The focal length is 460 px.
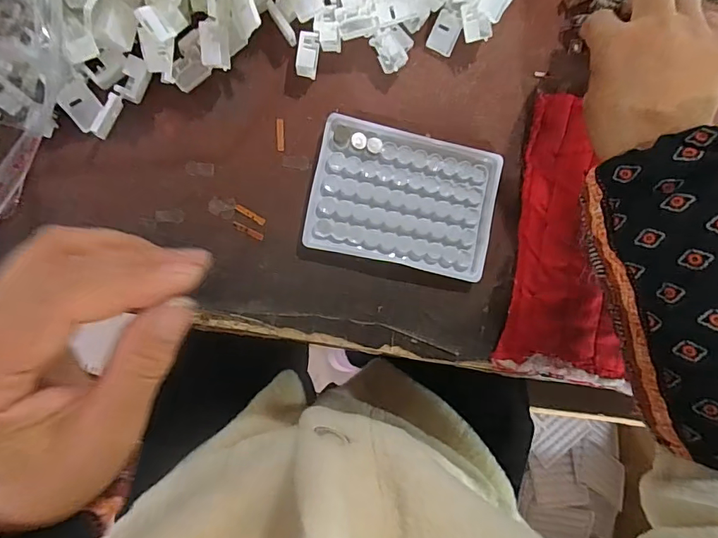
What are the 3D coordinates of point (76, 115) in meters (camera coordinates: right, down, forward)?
(-0.175, -0.095, 0.286)

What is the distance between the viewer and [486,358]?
1.103ft

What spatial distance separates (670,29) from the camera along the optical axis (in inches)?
10.12

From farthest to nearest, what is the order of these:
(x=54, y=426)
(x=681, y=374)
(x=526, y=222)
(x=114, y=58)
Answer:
(x=526, y=222) > (x=114, y=58) > (x=681, y=374) > (x=54, y=426)

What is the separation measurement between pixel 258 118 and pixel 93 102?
0.330 ft

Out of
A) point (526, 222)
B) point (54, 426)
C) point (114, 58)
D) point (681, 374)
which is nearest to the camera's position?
point (54, 426)

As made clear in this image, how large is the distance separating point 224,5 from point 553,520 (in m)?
0.956

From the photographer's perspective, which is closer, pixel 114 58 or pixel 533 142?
pixel 114 58

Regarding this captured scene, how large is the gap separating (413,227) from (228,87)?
0.159 m

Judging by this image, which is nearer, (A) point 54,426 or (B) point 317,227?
(A) point 54,426

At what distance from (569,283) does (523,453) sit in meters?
0.262

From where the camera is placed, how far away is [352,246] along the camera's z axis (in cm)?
32.1

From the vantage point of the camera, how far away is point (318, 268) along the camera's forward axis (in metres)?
0.319

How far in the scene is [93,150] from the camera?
0.297 meters

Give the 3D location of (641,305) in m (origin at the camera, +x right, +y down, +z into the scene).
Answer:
(0.164, 0.021, 0.263)

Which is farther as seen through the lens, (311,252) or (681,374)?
(311,252)

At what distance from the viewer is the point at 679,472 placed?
27.3 centimetres

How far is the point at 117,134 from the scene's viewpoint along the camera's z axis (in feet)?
0.989

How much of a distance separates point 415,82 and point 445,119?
0.034m

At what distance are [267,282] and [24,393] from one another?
0.171 m

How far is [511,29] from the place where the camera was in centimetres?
34.9

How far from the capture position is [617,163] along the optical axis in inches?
10.55

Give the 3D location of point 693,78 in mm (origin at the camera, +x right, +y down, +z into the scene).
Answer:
(194, -110, 263)
